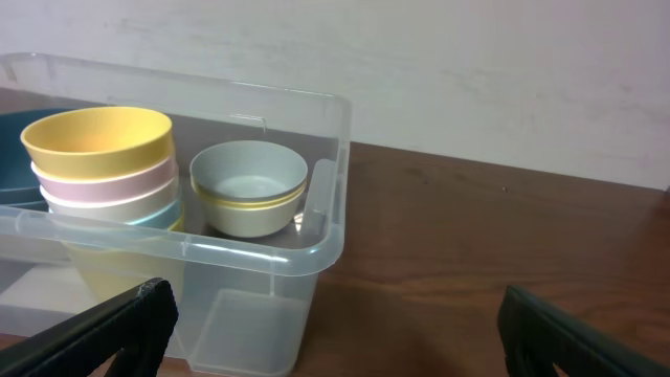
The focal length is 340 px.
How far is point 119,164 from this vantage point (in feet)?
0.61

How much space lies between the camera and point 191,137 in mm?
416

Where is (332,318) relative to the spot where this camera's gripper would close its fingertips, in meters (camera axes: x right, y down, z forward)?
(0.001, 0.078, 0.197)

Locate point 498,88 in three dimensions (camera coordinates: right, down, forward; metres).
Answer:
(0.271, -0.160, 0.548)

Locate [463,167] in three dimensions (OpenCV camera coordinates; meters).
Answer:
(0.228, -0.035, 0.590)

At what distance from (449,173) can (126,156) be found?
0.49 m

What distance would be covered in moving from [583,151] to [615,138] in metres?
0.05

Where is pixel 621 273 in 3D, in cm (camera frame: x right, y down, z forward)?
(33.6, 10.1, 39.1)

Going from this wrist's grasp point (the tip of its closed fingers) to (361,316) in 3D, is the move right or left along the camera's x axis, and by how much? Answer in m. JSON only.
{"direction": "right", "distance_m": 0.026}

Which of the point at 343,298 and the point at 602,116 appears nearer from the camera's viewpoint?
the point at 343,298

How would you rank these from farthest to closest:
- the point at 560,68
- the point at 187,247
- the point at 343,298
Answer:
the point at 560,68 → the point at 343,298 → the point at 187,247

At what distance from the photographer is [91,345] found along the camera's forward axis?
0.225ft

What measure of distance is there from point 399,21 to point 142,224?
18.12 inches

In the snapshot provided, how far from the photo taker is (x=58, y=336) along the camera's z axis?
0.07 metres

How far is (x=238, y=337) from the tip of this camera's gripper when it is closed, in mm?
145

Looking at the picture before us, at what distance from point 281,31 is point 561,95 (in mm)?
461

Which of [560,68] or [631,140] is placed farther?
[631,140]

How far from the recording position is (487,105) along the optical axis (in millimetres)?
563

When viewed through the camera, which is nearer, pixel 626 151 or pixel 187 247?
pixel 187 247

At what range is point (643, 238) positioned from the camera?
0.46 metres

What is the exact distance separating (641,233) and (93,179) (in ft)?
2.10

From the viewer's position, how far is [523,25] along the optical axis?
1.637 ft

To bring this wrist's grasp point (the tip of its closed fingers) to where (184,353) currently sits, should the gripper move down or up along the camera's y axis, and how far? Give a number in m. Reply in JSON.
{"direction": "down", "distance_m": 0.080}

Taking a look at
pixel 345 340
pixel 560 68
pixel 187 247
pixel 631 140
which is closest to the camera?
pixel 187 247

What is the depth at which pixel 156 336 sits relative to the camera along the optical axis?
9.0 cm

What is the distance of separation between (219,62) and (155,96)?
0.20m

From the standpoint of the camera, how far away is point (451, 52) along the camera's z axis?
0.53 m
